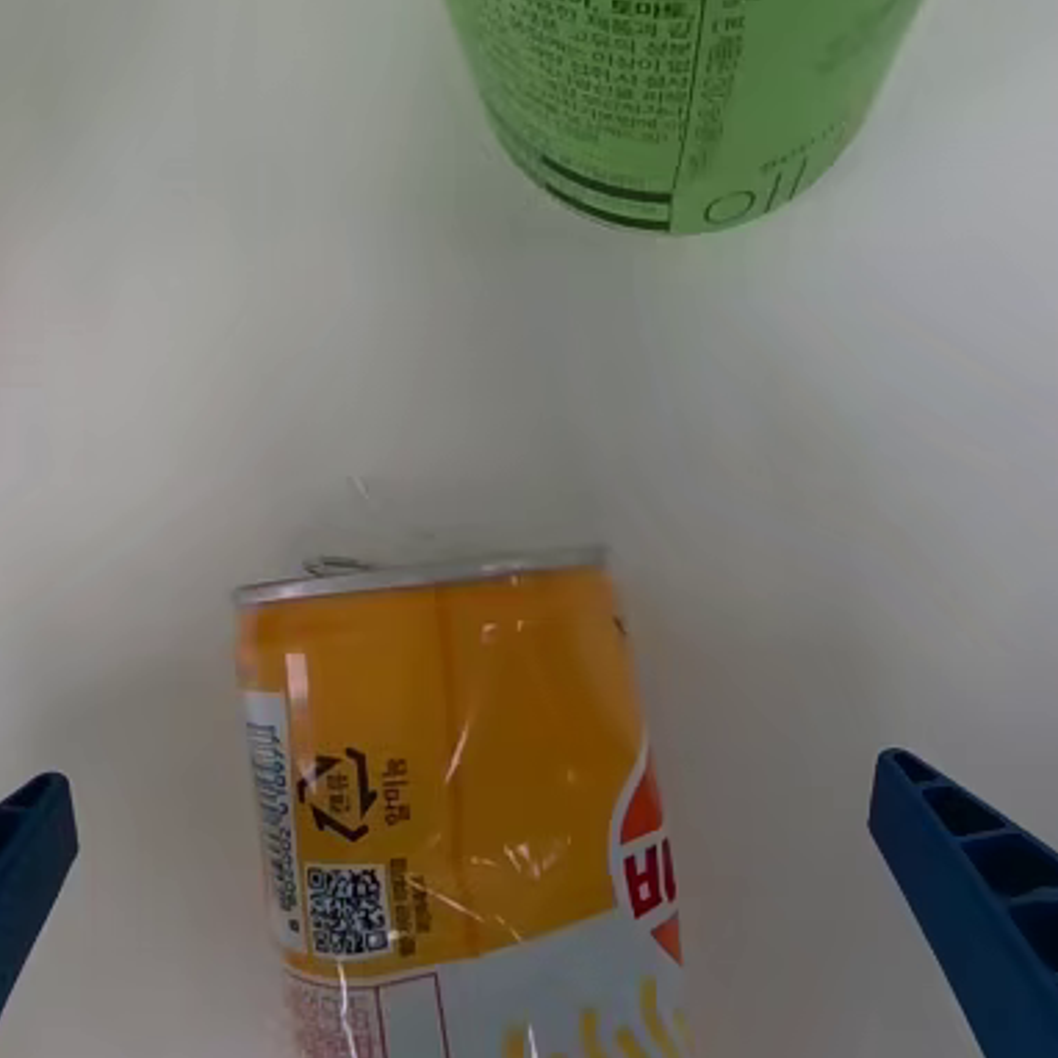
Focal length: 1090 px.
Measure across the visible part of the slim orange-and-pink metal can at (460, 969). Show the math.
Physical size: about 5.1 cm
Endpoints: (288, 994), (683, 939)
Size in pixels = sqrt((683 - 288)^2 + (994 - 939)^2) = 399 px
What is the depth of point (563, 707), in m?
0.132
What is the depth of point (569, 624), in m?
0.134
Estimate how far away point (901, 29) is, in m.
0.129
